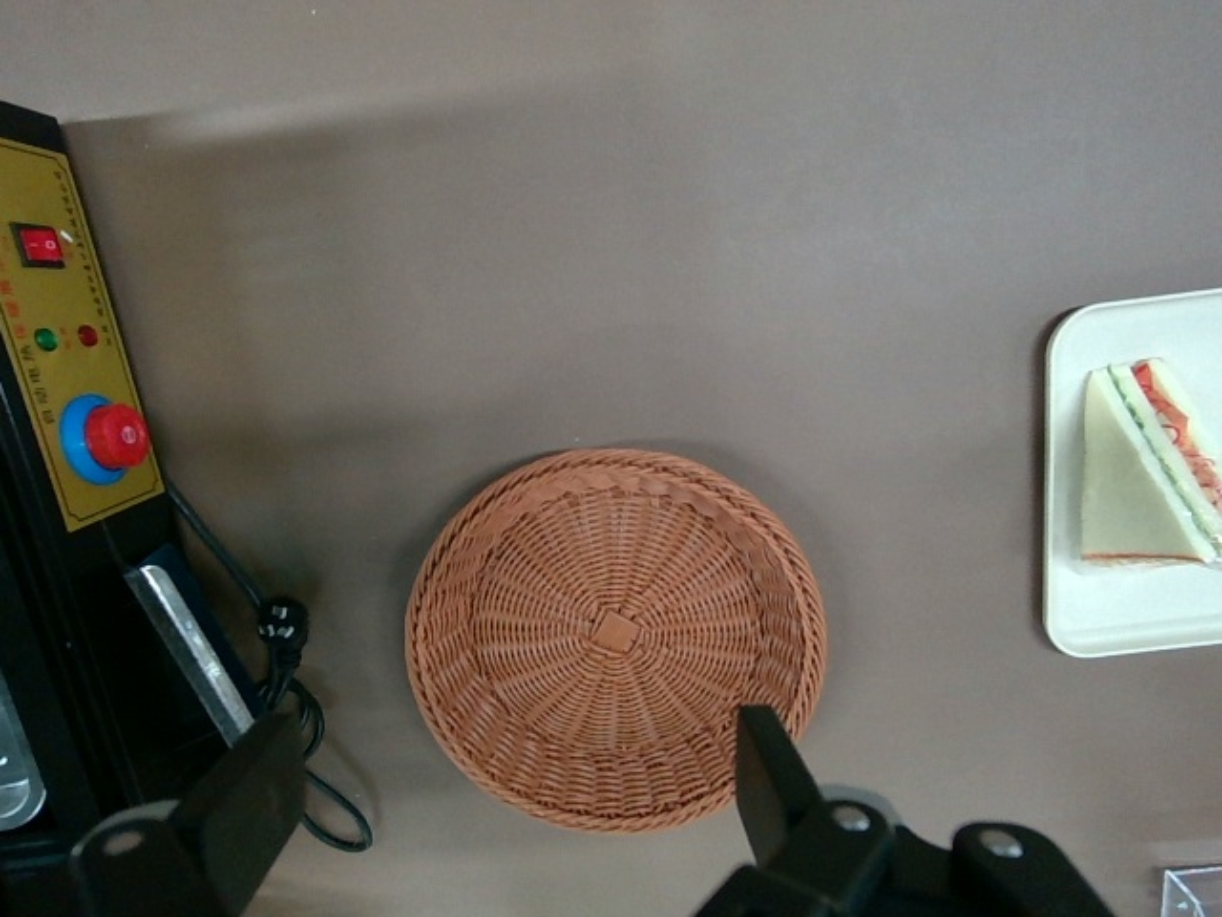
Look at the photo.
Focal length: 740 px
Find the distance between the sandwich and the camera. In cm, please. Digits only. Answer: 47.0
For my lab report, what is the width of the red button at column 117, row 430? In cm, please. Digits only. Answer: 4.0
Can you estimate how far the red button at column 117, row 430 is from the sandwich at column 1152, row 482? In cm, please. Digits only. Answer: 65.7
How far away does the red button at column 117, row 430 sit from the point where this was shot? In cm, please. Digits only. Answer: 46.3
